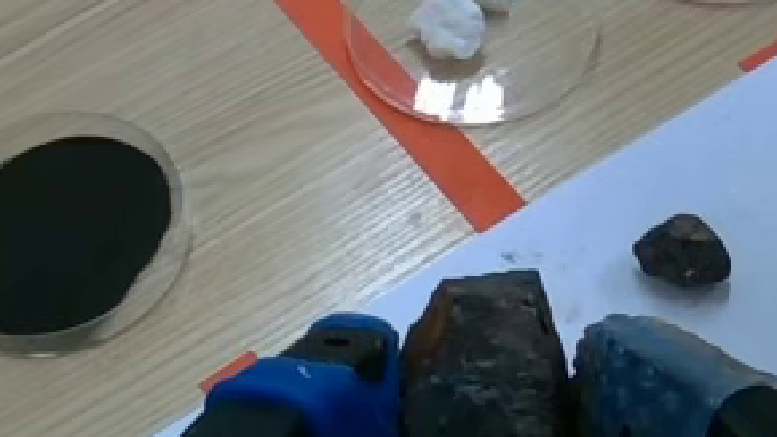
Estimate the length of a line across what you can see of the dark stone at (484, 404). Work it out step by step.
Real size ≈ 2.3 cm
Edge pixels: (403, 409), (575, 399)
Size in the image = √((575 − 403)² + (409 − 399)²) = 172 px
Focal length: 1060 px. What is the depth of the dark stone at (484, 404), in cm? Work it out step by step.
Distance = focal length × real size ÷ size in the image = 1060 × 2.3 ÷ 172 = 14.2 cm
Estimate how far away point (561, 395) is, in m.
0.14
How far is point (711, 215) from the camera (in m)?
0.34
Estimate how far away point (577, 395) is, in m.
0.14
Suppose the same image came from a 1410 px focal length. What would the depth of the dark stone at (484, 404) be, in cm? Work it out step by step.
Distance = focal length × real size ÷ size in the image = 1410 × 2.3 ÷ 172 = 18.9 cm
